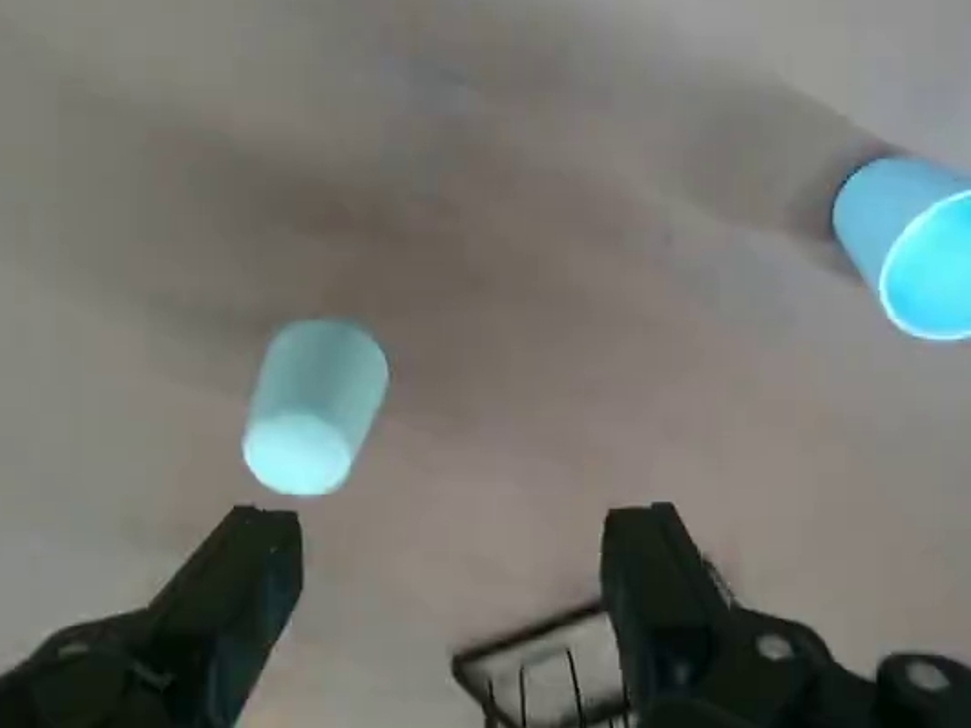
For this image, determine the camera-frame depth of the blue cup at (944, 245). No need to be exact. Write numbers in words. Fifteen inches
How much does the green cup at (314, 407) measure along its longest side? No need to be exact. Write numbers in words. Four inches
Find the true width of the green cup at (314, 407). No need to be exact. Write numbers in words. Three inches
